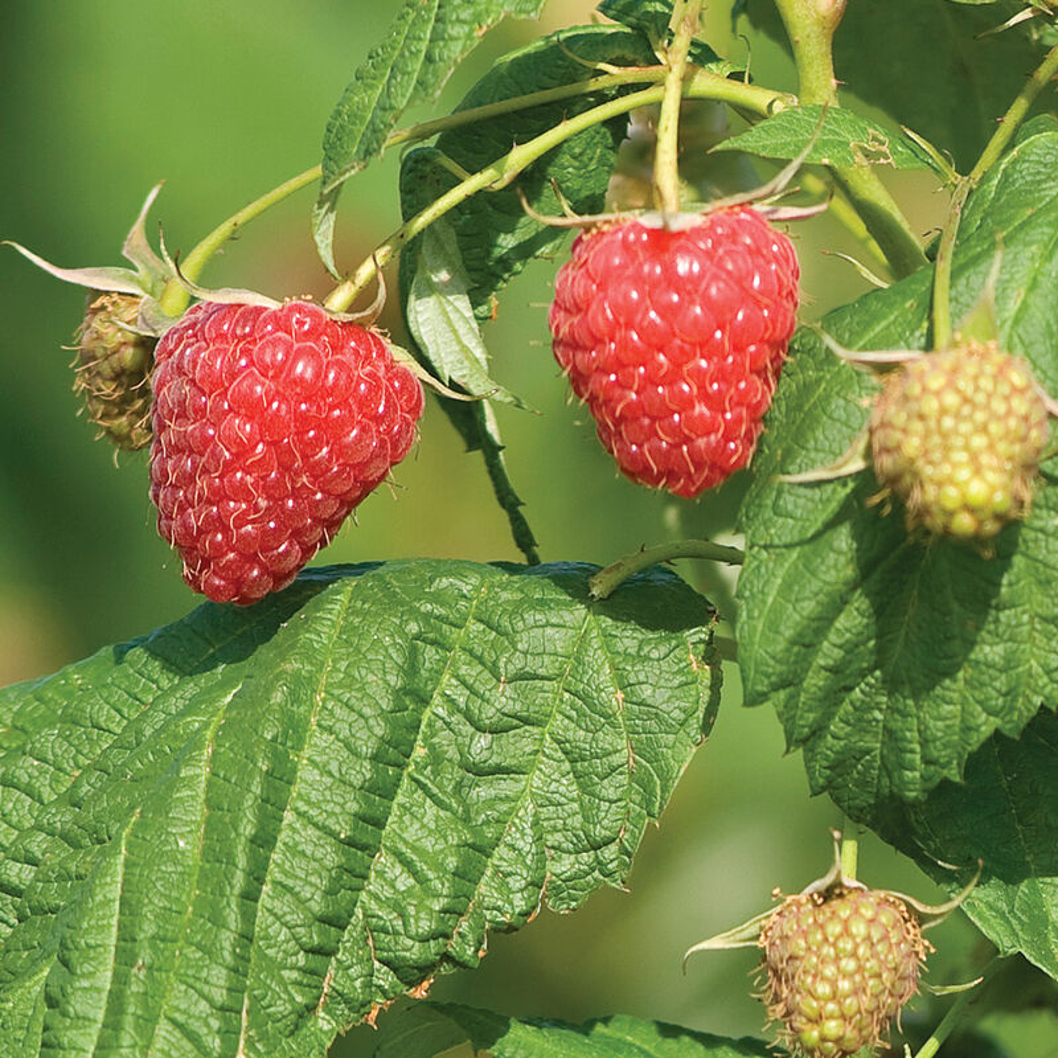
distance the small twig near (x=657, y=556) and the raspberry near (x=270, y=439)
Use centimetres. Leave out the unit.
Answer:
3.3
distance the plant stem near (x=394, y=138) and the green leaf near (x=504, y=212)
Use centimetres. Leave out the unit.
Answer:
2.0
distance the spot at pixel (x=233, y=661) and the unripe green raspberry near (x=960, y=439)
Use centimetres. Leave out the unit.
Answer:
7.5
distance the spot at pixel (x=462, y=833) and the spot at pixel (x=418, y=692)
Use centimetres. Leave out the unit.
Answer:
1.2
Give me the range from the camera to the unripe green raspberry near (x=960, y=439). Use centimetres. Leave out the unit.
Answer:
17.0
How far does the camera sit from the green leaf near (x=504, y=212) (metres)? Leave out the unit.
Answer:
0.222
